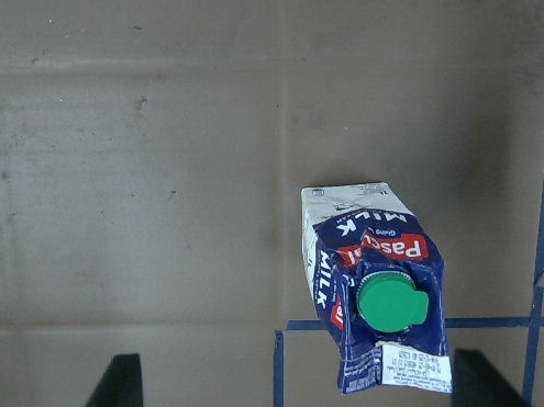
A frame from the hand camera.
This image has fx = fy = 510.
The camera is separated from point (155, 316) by 47 cm.
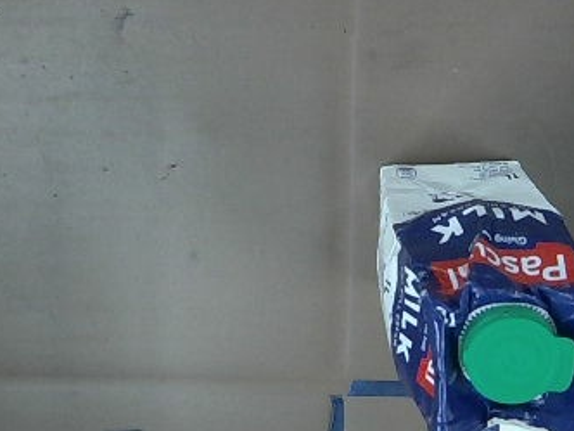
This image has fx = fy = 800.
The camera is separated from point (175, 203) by 45 cm.
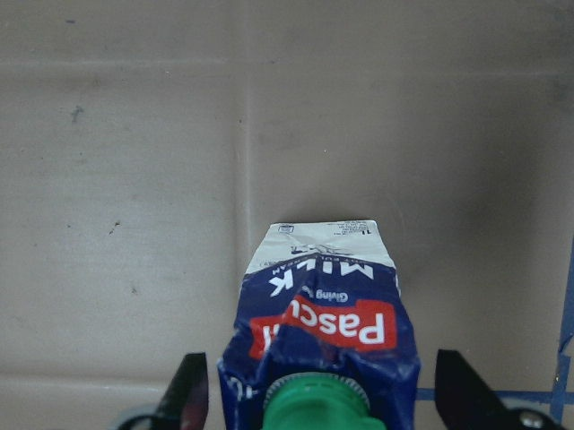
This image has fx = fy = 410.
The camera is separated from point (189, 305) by 32 cm.
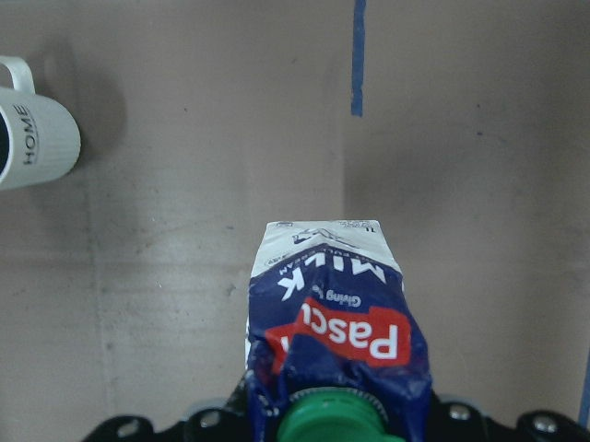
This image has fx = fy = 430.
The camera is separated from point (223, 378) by 44 cm.
